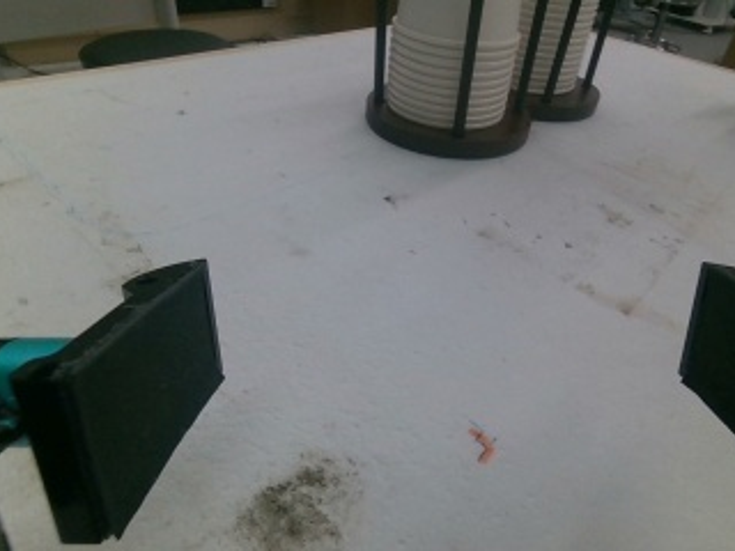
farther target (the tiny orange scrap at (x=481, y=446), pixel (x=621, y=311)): Pixel (x=621, y=311).
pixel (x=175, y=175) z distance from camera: 25.4 cm.
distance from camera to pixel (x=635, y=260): 22.0 cm.
